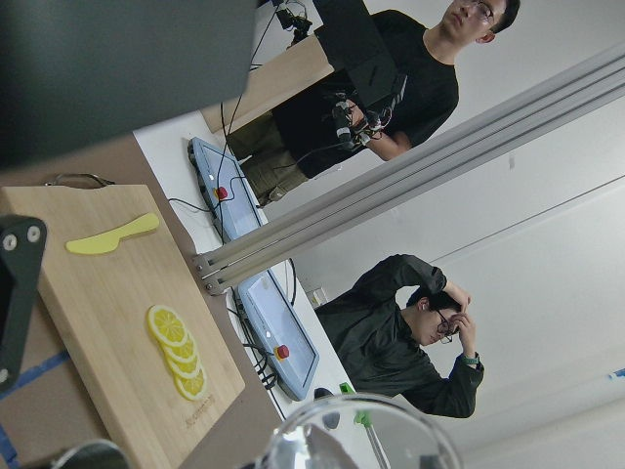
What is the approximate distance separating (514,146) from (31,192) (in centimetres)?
56.7

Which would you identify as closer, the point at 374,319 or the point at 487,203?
the point at 374,319

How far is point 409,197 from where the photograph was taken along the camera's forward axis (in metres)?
0.623

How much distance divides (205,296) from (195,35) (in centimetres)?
63.6

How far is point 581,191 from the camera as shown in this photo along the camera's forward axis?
7.721 feet

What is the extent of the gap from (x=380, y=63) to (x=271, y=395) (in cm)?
87.3

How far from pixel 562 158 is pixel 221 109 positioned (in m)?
1.878

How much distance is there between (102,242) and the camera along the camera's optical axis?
20.24 inches

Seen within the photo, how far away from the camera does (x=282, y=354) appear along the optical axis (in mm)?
986

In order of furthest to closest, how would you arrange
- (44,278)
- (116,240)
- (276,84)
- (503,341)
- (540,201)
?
(503,341)
(540,201)
(276,84)
(116,240)
(44,278)

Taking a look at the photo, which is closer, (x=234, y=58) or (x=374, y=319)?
(x=234, y=58)

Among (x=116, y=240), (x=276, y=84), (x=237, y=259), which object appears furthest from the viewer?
(x=276, y=84)

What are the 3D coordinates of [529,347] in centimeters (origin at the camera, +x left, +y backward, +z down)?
(-121.5, -253.6, 64.3)

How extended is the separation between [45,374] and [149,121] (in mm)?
423

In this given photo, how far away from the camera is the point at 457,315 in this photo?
5.381 ft

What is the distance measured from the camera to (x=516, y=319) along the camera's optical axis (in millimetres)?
2527

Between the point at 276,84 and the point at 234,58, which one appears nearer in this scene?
the point at 234,58

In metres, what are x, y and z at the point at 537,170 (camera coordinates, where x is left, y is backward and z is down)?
(-1.181, -2.380, -0.329)

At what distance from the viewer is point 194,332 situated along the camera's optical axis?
603 millimetres

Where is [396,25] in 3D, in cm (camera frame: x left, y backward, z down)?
(-29.5, -160.0, -73.4)

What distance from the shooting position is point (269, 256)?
673mm

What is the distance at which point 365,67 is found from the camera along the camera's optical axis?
1.211 m
